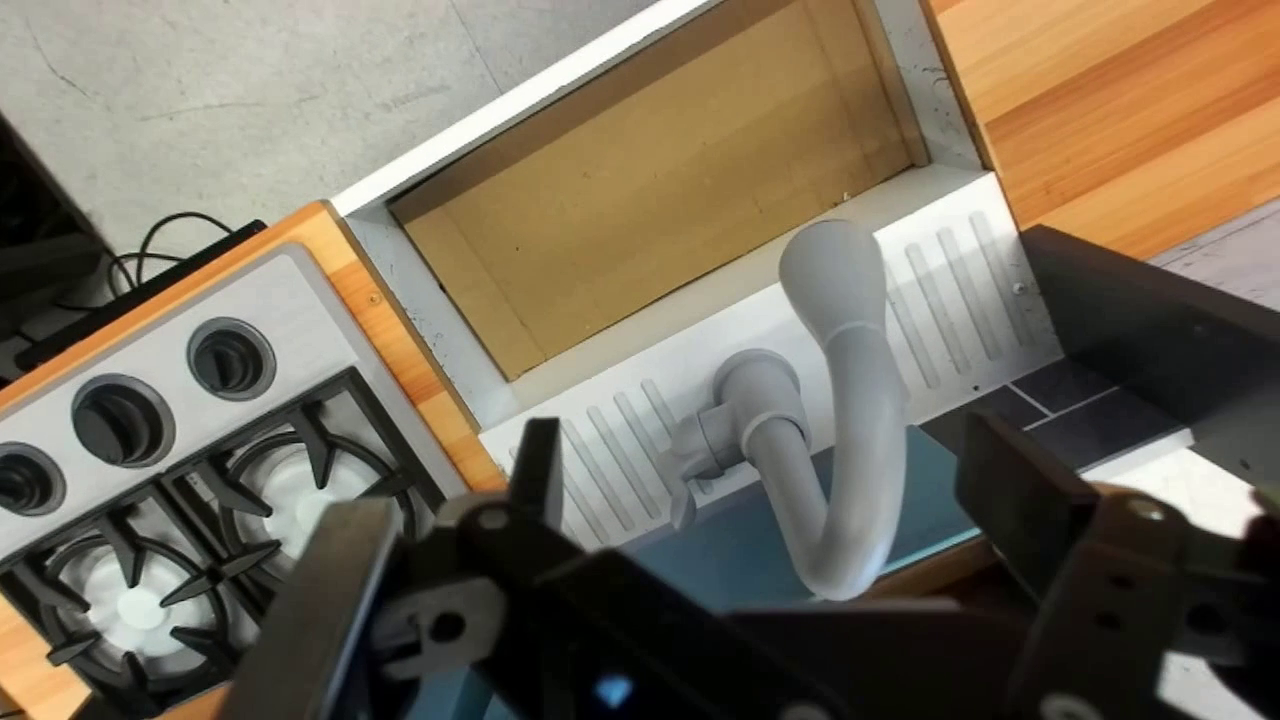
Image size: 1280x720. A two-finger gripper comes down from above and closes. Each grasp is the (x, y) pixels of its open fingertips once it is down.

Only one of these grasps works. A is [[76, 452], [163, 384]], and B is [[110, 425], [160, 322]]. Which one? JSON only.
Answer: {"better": "A", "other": "finger_hits_object"}

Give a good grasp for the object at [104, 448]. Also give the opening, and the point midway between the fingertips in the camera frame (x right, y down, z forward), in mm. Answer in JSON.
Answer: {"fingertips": [[99, 470], [142, 368]], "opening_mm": 71, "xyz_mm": [-292, 34, 414]}

